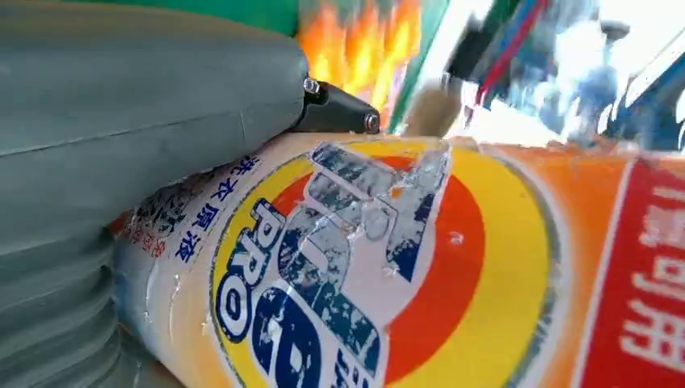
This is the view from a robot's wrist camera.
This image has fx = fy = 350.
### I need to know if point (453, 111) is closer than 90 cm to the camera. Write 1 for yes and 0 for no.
0

